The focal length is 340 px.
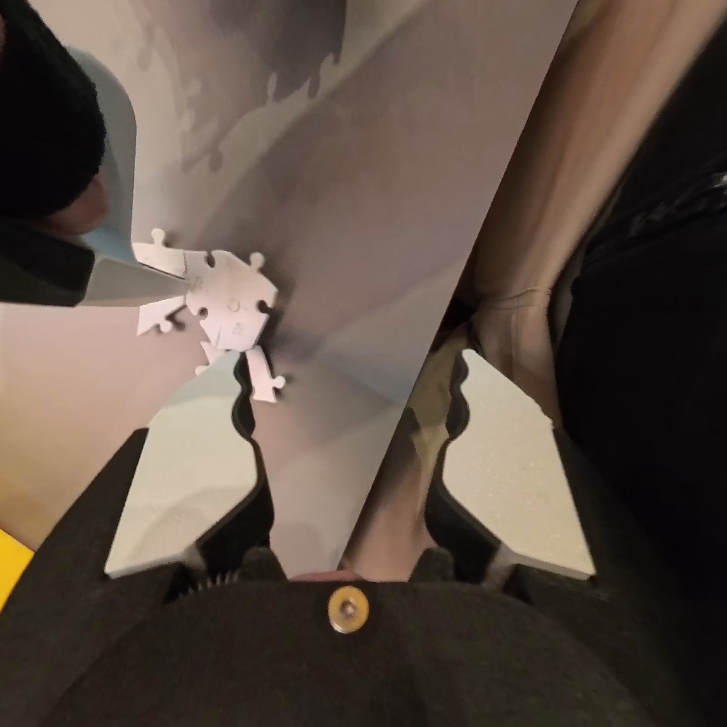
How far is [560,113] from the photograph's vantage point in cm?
14.6

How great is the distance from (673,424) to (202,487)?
0.410 ft

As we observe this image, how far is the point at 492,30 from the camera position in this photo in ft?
0.421

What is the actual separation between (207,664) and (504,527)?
0.173ft

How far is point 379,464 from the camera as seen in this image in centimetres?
15.9

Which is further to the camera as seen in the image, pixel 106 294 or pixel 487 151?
pixel 487 151

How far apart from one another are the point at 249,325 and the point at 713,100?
17.7 centimetres

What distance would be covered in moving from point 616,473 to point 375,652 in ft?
0.356

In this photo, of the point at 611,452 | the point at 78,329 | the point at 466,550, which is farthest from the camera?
the point at 78,329

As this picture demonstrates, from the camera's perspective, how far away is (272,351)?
0.154 m

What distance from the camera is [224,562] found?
6.4cm

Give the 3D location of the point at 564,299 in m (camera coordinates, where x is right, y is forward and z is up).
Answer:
(0.090, 0.156, 0.028)

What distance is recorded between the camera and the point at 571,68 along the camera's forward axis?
5.68 inches

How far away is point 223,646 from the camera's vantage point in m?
0.043

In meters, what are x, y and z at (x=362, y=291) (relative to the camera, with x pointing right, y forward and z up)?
(-0.001, 0.147, 0.031)

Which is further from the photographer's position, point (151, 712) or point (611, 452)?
point (611, 452)

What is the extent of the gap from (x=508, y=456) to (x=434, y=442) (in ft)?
0.310

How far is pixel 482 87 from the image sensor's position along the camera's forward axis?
13.2 cm

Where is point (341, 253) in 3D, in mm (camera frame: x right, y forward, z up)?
(-10, 144, 47)

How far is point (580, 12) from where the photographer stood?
14.4cm

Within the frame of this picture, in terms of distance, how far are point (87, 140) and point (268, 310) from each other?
0.279 ft

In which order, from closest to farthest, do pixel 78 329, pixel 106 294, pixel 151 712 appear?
1. pixel 151 712
2. pixel 106 294
3. pixel 78 329

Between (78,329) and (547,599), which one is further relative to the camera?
(78,329)
